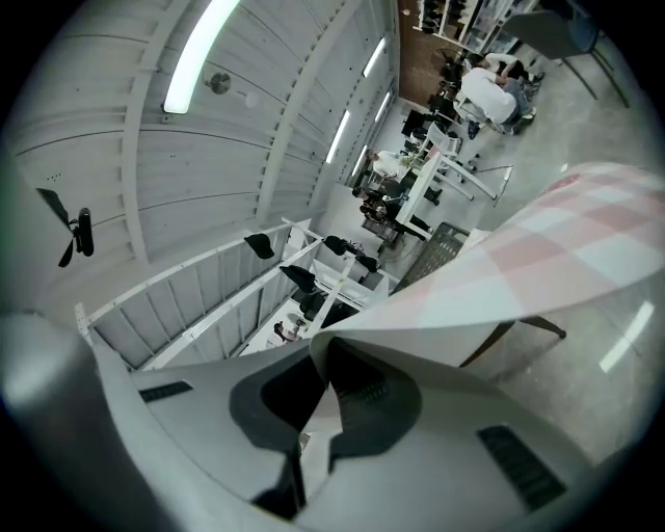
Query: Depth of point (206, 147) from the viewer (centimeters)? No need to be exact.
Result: About 118cm.
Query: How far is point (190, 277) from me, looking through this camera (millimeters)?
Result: Maybe 865mm.
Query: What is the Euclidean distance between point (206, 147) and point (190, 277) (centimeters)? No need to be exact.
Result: Approximately 145cm.
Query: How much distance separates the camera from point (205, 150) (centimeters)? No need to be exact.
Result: Looks like 119cm.
